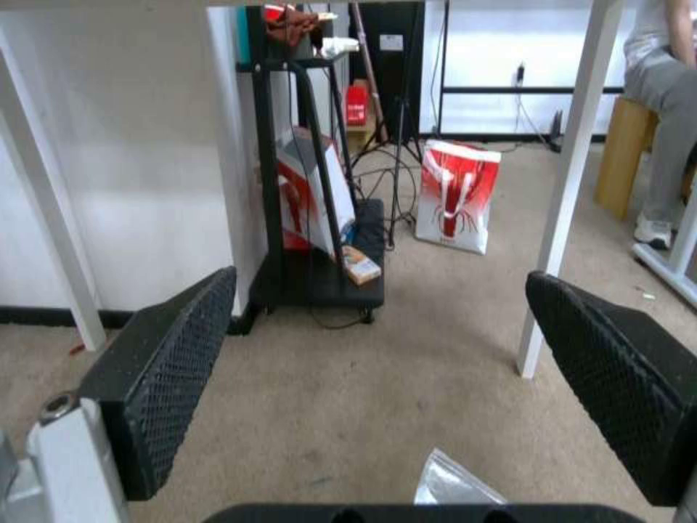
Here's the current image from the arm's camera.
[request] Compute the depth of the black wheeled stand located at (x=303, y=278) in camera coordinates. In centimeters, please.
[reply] The camera is 117 centimeters from the black wheeled stand located at (x=303, y=278).
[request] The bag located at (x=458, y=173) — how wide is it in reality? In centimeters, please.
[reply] Probably around 27 centimeters.
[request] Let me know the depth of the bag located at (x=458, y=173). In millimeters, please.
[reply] Estimated at 1384 millimeters.
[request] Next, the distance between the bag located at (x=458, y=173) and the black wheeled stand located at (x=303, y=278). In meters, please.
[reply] It's about 0.68 meters.
